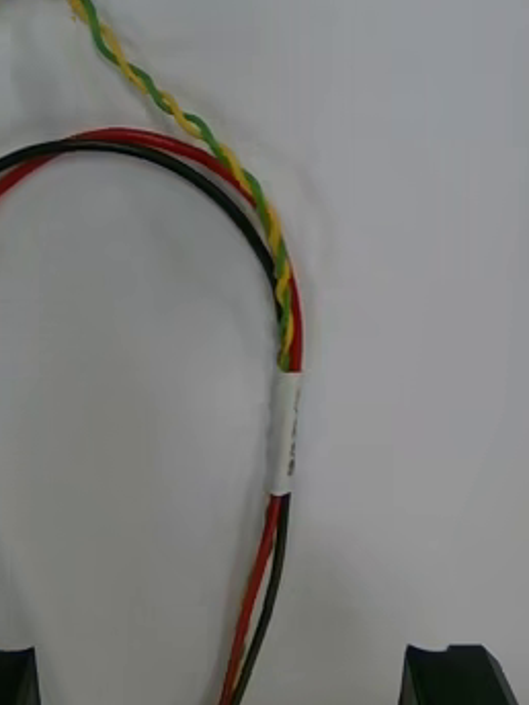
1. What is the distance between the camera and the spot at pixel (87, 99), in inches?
4.6 inches
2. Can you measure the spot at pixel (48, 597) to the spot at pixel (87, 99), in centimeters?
9.4 centimeters
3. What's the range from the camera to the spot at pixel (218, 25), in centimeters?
11.3 centimeters
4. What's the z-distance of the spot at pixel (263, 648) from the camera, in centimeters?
16.6 centimeters
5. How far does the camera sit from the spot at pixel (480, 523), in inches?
6.1 inches
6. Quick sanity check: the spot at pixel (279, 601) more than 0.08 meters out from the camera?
Yes
